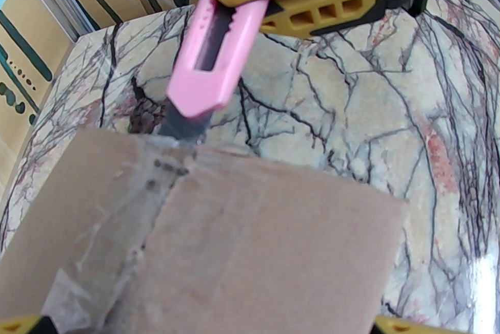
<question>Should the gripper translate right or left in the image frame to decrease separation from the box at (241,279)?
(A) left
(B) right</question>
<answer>(B)</answer>
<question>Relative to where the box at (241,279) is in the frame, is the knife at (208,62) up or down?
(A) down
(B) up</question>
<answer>(B)</answer>
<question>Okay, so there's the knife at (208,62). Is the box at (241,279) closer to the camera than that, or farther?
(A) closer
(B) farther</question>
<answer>(A)</answer>
